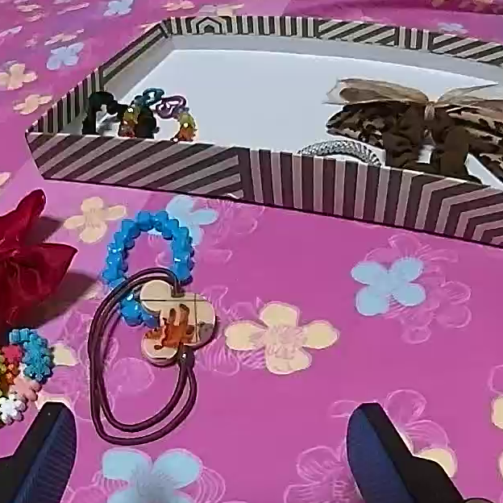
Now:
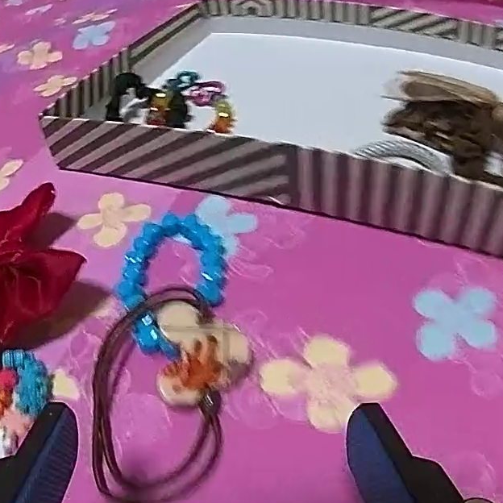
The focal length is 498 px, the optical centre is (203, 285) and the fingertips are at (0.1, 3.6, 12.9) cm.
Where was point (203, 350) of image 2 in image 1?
[177, 316]
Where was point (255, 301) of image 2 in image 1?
[219, 278]
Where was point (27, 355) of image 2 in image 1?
[31, 332]
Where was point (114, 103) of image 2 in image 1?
[89, 119]
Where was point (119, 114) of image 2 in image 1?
[95, 128]
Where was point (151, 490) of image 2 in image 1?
[141, 430]
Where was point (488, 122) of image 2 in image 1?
[418, 119]
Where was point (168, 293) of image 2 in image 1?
[146, 275]
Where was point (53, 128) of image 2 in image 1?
[38, 143]
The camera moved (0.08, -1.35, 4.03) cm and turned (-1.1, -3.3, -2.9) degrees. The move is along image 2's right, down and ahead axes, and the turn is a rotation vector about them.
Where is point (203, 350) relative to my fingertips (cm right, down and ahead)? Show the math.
Same point in image 1: (177, 316)
Lens distortion: small
Corrected for the turn = (177, 316) rotated by (1.1, 3.3, 2.9) degrees = (204, 306)
Parallax in y = 306 - 350 = -44 px
Pixels from centre = 306 - 285 = 21 px
Depth = (focal length · move down - pixels from centre · move ahead) / parallax = (498 · (-1.35) - 21 · 4.03) / (-44) = (-672.3 - 84.63) / (-44) = -756.93 / (-44) = 17.2 cm
Right of the camera = (x - centre x) · depth / focal length = (203 - 203) · 17.2 / 498 = 0.0 cm
Down from the camera = (y - centre y) · depth / focal length = (350 - 285) · 17.2 / 498 = 2.2 cm
Offset = (right, down, depth) - fingertips = (0.0, 2.2, 17.2) - (0.1, 3.6, 12.9) = (-0.1, -1.4, 4.3) cm
Would closing now pinch that exact spot? no
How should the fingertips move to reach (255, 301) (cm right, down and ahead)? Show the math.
Same point in image 1: (219, 278)
Lens distortion: small
Corrected for the turn = (219, 278) rotated by (1.1, 3.3, 2.9) degrees = (248, 270)
Parallax in y = 270 - 301 = -31 px
Pixels from centre = 270 - 285 = -15 px
Depth = (focal length · move down - pixels from centre · move ahead) / parallax = (498 · (-1.35) - (-15) · 4.03) / (-31) = (-672.3 - (-60.45)) / (-31) = -611.85 / (-31) = 19.7 cm
Right of the camera = (x - centre x) · depth / focal length = (255 - 203) · 19.7 / 498 = 2.1 cm
Down from the camera = (y - centre y) · depth / focal length = (301 - 285) · 19.7 / 498 = 0.6 cm
Offset = (right, down, depth) - fingertips = (2.1, 0.6, 19.7) - (0.1, 3.6, 12.9) = (2.0, -3.0, 6.8) cm
Would closing now pinch that exact spot? no
